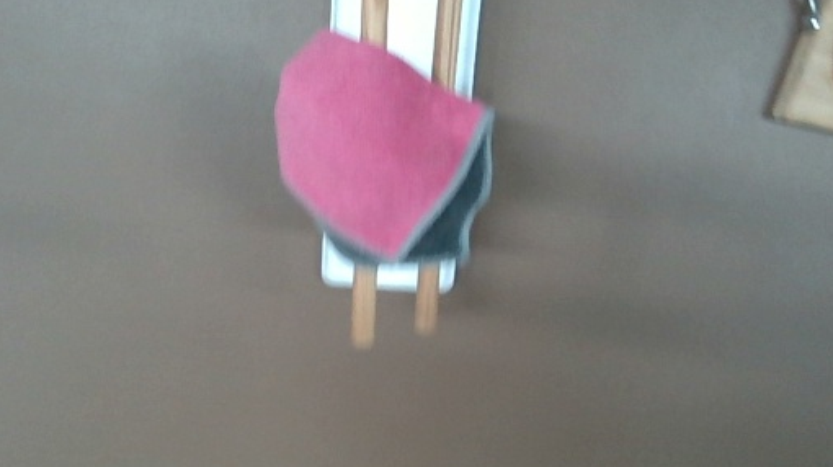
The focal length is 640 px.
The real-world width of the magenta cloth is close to 109 mm.
